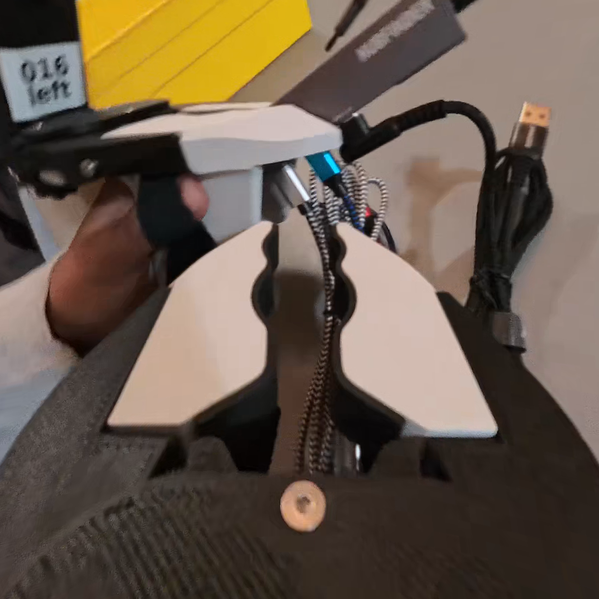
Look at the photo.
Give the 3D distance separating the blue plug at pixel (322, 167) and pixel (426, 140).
roughly 0.137 m

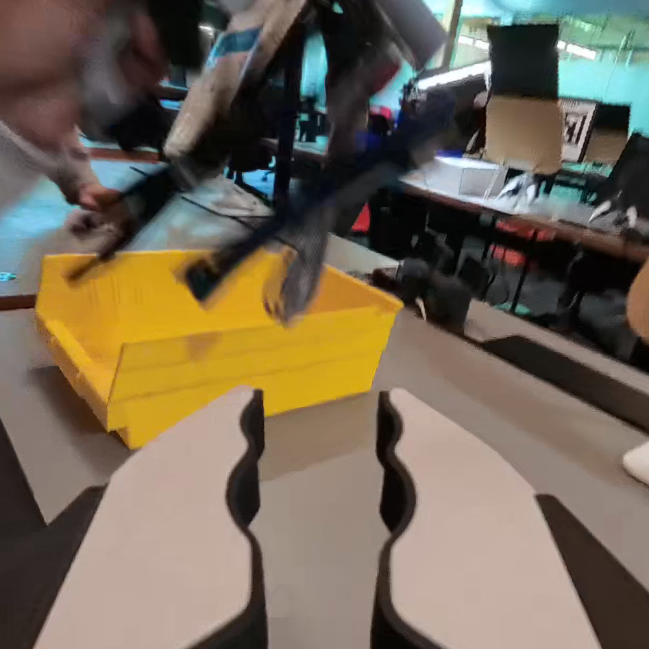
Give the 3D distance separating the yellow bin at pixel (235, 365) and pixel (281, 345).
roughly 0.046 m

